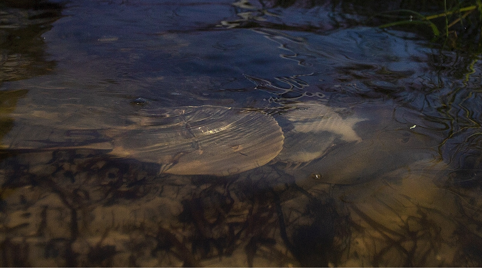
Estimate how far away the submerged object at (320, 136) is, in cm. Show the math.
Edges: (280, 119), (365, 119)
Real size ≈ 7.0 cm
Size in pixels = 365 - 280 = 85 px
Focal length ≈ 740 px
Depth = focal length × real size / size in pixels = 740 × 7.0 / 85 = 60.9 cm
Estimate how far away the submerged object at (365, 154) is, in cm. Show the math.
Edges: (298, 184), (430, 136)
Real size ≈ 11.2 cm
Size in pixels = √((430 - 298)² + (184 - 136)²) = 140 px
Depth = focal length × real size / size in pixels = 740 × 11.2 / 140 = 59.2 cm
